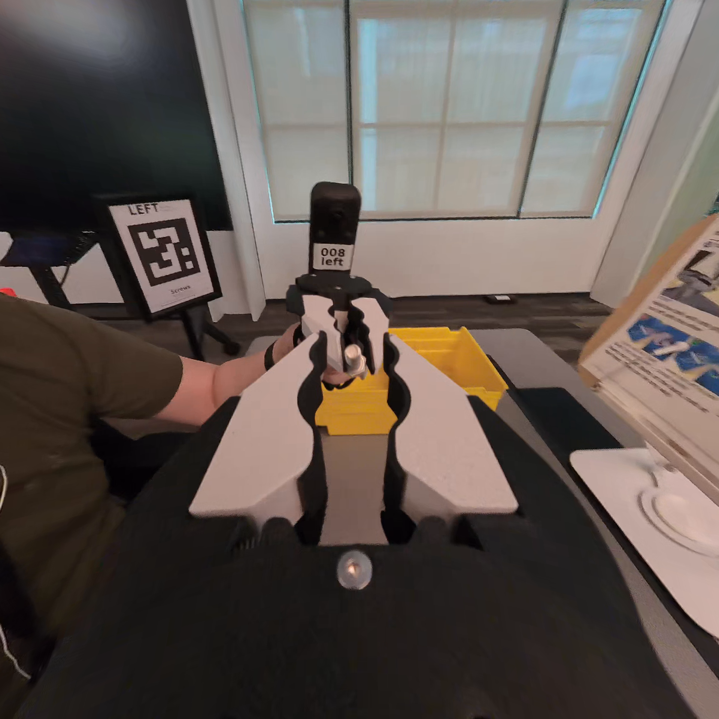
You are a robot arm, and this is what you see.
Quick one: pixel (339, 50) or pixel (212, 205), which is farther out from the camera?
pixel (339, 50)
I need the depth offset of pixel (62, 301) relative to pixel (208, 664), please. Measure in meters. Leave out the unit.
1.55
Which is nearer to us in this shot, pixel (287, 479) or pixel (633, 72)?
pixel (287, 479)
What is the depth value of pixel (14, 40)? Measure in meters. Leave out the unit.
1.02
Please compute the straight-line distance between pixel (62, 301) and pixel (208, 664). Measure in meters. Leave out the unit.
2.22
